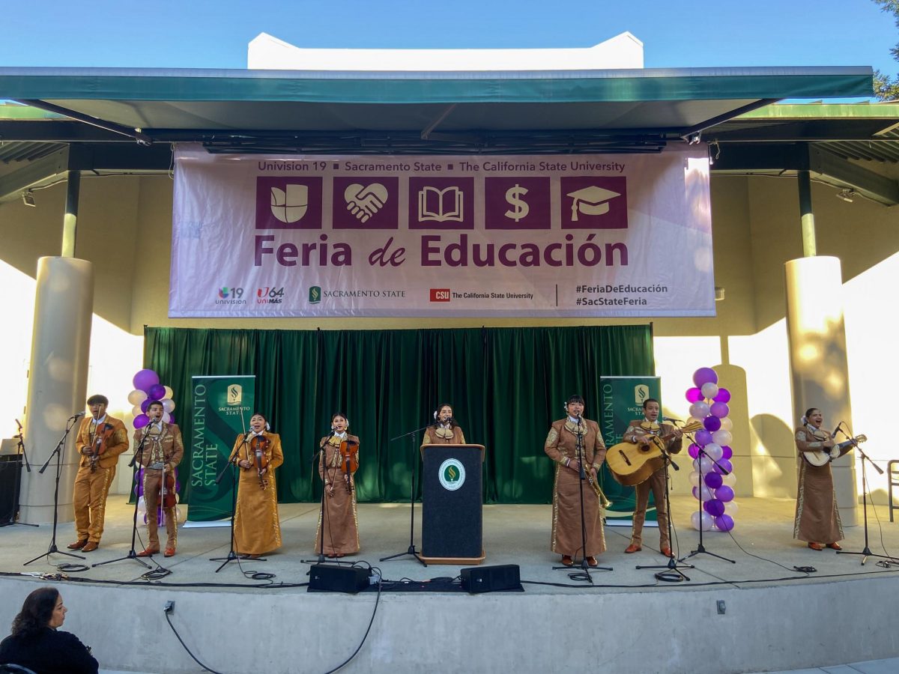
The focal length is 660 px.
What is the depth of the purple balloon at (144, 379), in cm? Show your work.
Edges: (132, 380), (159, 380)
True size ~ 33.0 cm
Size in pixels = 159 - 132 = 27 px
Distance = focal length * true size / size in pixels = 660 * 33.0 / 27 = 806.7 cm
